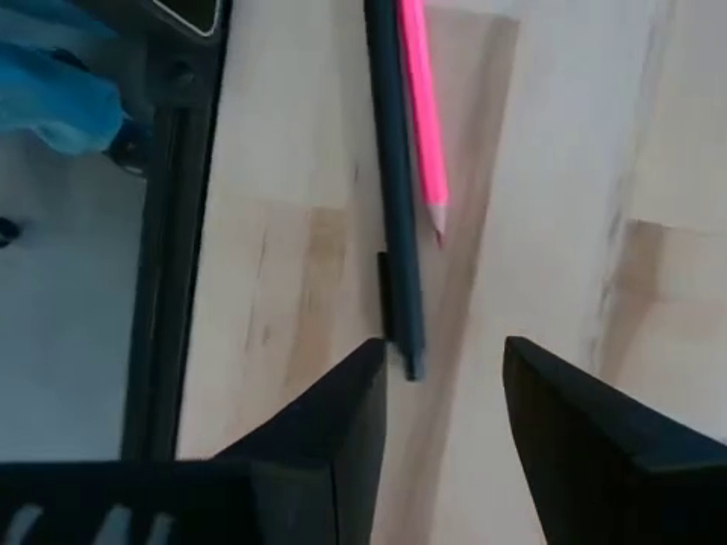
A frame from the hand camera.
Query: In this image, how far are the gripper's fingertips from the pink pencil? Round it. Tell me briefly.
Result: The gap from the gripper tips to the pink pencil is around 7 cm.
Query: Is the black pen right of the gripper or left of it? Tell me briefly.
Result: With respect to the fingers, the black pen is located on the left.
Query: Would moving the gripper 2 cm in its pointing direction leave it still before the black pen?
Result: yep
